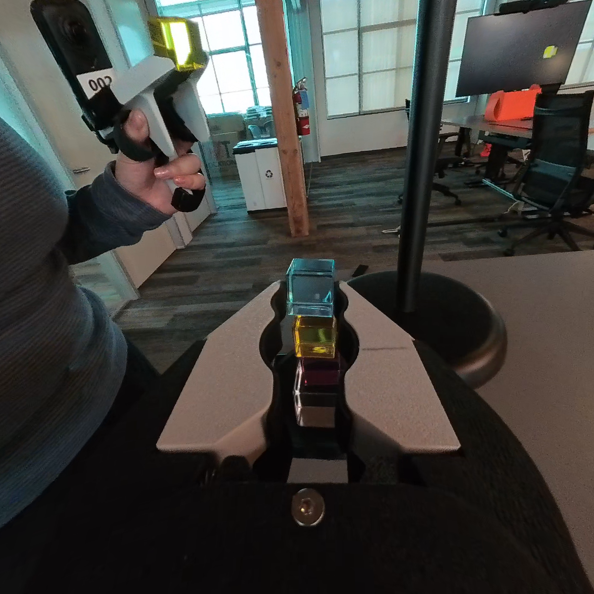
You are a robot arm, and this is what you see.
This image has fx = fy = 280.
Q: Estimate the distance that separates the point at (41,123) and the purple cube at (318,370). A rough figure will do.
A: It's about 2.34 m.
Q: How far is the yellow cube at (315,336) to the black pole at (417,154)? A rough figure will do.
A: About 0.22 m, straight-line.
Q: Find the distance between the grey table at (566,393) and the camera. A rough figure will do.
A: I'd estimate 0.27 m.
